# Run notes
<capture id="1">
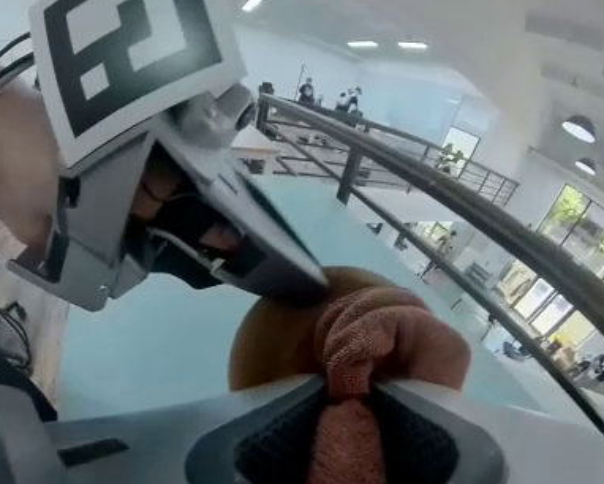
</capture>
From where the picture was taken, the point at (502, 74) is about 2.69 m away.
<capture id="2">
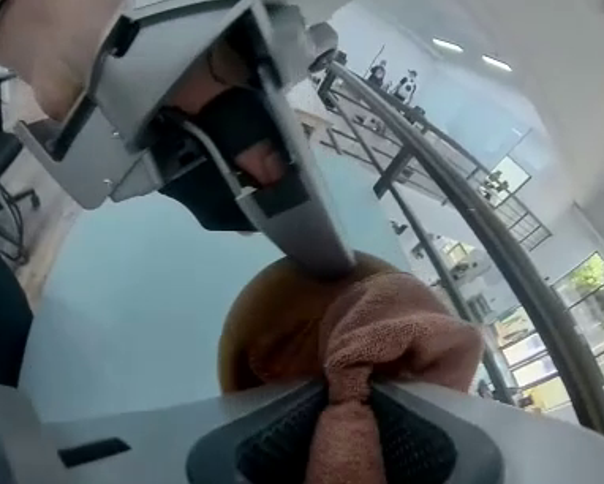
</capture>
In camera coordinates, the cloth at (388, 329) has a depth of 0.09 m.
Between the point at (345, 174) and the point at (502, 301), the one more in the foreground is the point at (345, 174).
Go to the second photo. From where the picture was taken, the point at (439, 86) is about 4.55 m away.
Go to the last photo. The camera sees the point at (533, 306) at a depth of 0.39 m.
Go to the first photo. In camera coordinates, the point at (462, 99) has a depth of 4.00 m.
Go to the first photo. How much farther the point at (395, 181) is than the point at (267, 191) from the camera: 2.74 m.
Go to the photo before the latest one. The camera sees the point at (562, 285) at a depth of 0.34 m.
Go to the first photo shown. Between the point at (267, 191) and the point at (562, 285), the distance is 0.96 m.
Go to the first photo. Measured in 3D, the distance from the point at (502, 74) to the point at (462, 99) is 1.34 m.
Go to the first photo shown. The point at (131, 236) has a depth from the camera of 0.10 m.
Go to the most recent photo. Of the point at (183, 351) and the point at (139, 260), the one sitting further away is the point at (139, 260).
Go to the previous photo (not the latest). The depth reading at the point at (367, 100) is 5.48 m.
